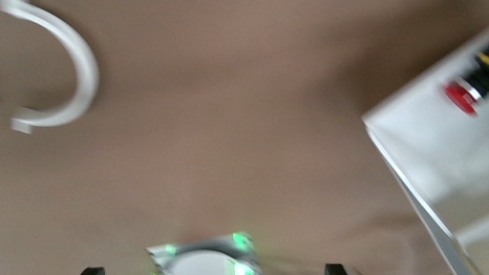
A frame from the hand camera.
Operator: What would it take, sideways and vertically, for the arm to point at the red cap at [459, 96]?
Robot: 22.4 centimetres to the right and 8.1 centimetres up
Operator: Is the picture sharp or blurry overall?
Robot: Blurry
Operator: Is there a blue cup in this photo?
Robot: No, there isn't
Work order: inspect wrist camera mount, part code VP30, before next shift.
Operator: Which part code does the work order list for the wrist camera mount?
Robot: The work order lists part code VP30.
Operator: Can you tell me the distance from the gripper's fingers to the point at [467, 169]?
Robot: 37.4 centimetres
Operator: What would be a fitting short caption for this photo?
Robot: Curved white object and white container on brown surface
